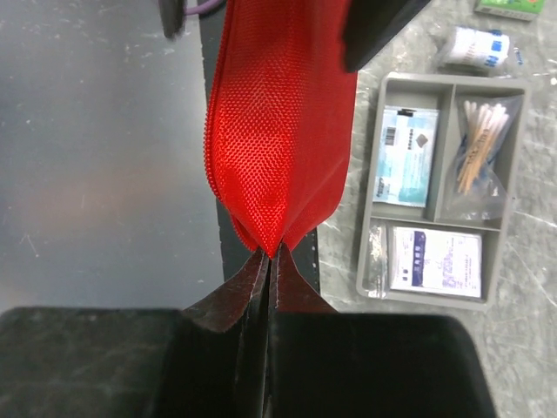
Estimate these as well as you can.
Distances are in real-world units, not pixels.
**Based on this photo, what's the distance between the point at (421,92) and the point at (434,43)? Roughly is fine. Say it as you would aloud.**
Two inches.

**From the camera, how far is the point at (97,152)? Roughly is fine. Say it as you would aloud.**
Seventeen inches.

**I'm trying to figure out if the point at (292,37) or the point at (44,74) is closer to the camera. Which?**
The point at (292,37).

